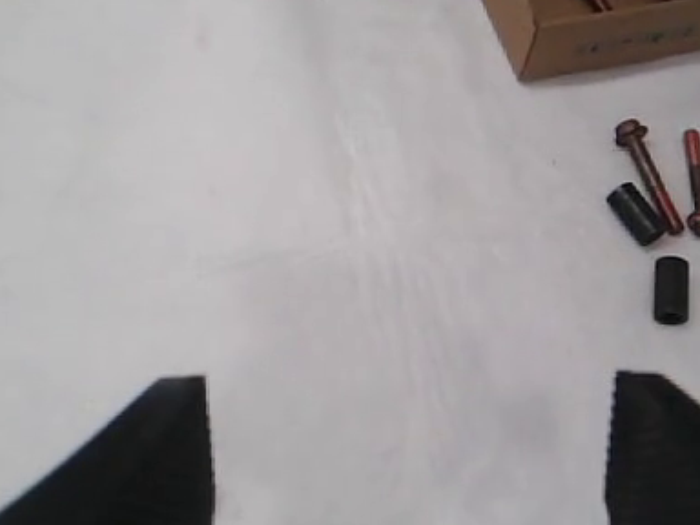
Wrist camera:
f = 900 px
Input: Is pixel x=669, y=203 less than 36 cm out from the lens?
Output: no
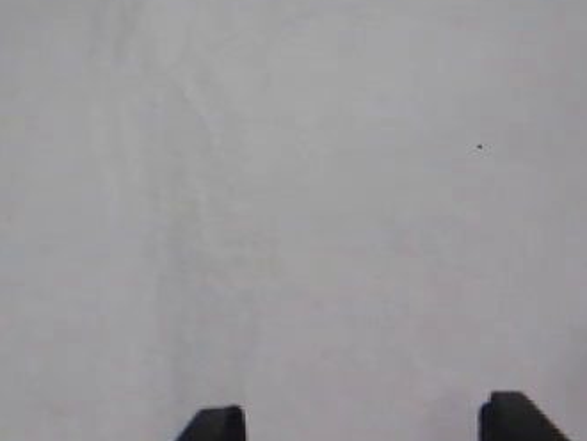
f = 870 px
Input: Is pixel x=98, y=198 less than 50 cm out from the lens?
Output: yes
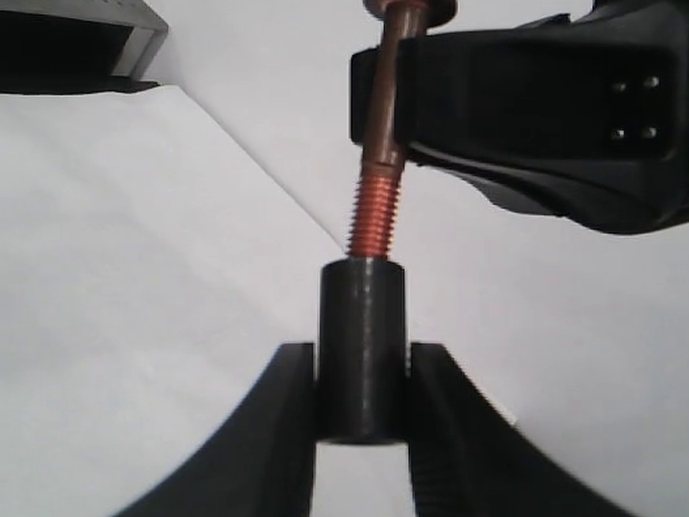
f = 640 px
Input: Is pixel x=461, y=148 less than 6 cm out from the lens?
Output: no
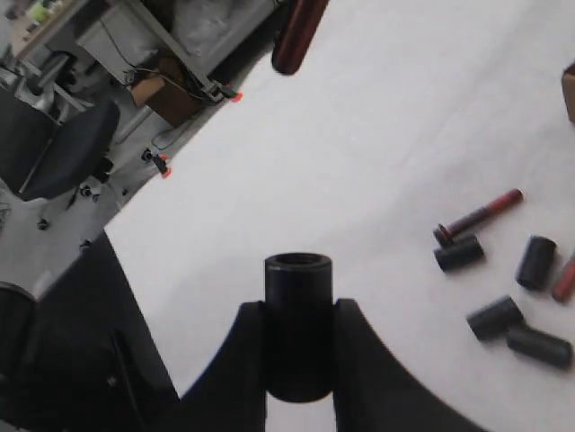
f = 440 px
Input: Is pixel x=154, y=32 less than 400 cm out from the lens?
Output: yes
